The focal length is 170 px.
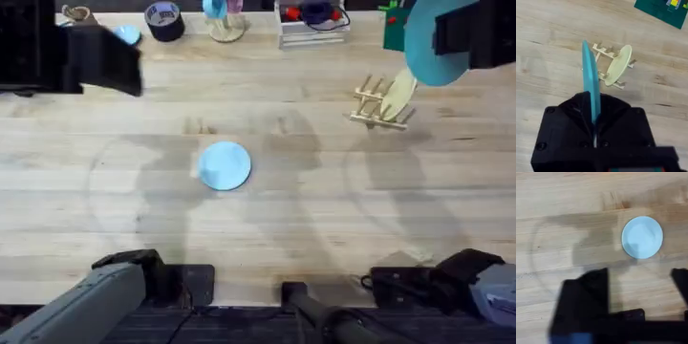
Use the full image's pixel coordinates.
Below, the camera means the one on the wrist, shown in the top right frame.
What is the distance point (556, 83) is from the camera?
47.2 cm

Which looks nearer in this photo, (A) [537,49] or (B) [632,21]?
(A) [537,49]

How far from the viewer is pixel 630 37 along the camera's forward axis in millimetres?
519

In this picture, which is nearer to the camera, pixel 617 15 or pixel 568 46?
pixel 568 46

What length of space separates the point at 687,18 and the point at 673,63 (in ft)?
0.504

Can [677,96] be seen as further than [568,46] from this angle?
Yes

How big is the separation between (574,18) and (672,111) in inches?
15.36

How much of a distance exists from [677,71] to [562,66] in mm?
342

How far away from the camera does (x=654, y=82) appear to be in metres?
0.521

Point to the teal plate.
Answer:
[591, 78]

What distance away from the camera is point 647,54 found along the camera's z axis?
1.719 ft

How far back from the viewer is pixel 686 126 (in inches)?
20.74

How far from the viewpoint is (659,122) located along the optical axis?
513 millimetres

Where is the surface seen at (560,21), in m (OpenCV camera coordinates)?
(-0.119, -0.184, 0.488)

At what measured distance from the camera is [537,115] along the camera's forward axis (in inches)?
18.01

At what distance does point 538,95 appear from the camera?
1.515ft

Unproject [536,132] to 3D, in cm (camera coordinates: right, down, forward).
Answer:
(-17.3, 12.4, 45.4)

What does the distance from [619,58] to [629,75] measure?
8.3cm
